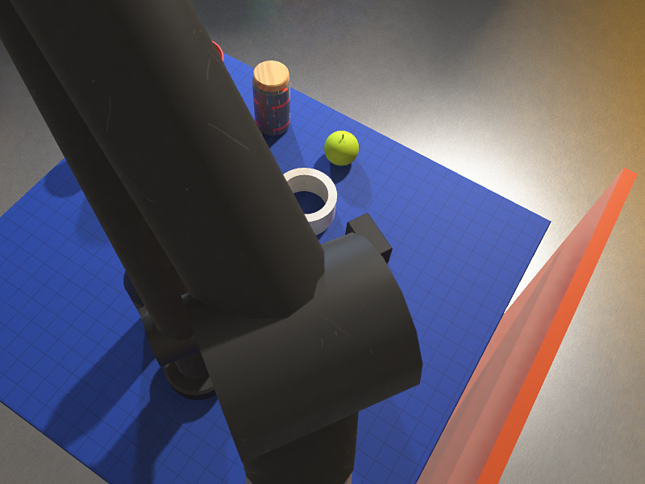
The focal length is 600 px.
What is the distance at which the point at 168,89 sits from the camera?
20.3 centimetres

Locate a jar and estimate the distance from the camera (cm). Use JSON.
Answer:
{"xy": [272, 98], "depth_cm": 98.6}

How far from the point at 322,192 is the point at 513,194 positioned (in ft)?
3.71

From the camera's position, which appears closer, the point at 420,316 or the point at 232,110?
the point at 232,110

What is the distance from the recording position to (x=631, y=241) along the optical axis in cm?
188.1

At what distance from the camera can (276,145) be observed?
1.07 m

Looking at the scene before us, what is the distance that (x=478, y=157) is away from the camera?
2012mm

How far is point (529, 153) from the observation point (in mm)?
2031

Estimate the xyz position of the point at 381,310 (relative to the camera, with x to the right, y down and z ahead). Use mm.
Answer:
(23, 26, 231)

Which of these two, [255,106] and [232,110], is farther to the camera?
[255,106]

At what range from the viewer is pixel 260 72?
0.98 metres

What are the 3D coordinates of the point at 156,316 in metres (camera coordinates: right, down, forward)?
(-0.173, 0.078, 0.627)

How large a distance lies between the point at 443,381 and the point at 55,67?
76.5cm

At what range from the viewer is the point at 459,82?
2.17 m

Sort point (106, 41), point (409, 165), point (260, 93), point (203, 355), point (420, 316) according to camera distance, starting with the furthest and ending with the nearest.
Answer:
point (409, 165), point (260, 93), point (420, 316), point (203, 355), point (106, 41)

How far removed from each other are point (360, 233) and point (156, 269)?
45.2 cm

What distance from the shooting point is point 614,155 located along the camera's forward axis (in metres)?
2.04

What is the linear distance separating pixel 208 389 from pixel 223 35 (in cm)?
172.5
